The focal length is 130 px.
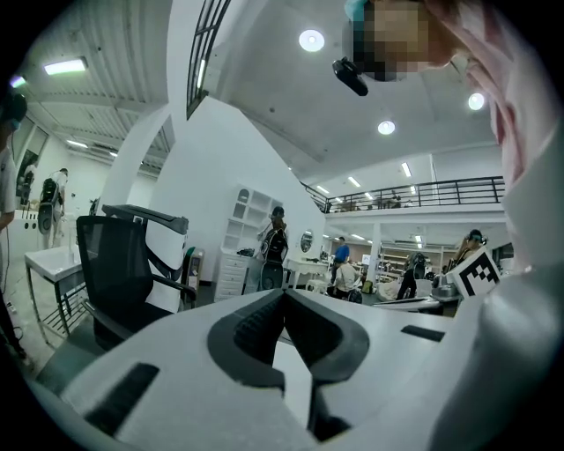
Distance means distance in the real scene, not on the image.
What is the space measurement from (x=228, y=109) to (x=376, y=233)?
5.422 m

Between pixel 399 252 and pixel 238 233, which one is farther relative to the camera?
pixel 399 252

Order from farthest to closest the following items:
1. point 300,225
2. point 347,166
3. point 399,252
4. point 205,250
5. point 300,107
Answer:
1. point 347,166
2. point 399,252
3. point 300,107
4. point 300,225
5. point 205,250

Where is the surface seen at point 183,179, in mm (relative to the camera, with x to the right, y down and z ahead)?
(-1624, -742, 1840)

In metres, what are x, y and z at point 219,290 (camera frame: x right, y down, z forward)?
(-0.874, 0.932, 1.654)

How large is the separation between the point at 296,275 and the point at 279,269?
1.055m

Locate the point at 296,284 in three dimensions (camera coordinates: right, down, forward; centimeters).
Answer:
(29.5, 124.1, 259.4)

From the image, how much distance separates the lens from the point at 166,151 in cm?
248.6

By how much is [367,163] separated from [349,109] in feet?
9.576

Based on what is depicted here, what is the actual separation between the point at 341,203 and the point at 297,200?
3921mm

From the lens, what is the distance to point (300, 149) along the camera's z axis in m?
6.075

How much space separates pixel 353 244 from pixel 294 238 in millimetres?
5026

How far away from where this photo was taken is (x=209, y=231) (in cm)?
207.1

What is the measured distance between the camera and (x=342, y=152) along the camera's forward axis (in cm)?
561.8

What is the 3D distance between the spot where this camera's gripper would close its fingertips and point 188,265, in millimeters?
1806

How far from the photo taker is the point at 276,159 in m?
2.814

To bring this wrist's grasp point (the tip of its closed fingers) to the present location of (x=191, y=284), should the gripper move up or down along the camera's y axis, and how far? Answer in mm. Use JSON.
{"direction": "down", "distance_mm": 703}

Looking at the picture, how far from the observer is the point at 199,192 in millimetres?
1984

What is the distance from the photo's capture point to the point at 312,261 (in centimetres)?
303.1

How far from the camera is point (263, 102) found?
13.367ft

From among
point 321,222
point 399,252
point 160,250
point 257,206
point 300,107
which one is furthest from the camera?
point 399,252

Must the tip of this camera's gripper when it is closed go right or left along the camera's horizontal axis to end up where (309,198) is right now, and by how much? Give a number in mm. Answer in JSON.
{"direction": "right", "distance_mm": 706}

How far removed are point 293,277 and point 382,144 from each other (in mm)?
6161

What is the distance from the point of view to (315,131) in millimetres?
4996

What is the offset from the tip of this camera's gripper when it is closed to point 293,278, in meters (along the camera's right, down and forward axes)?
(0.216, 1.083, 2.519)

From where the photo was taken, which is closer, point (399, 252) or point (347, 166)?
point (399, 252)
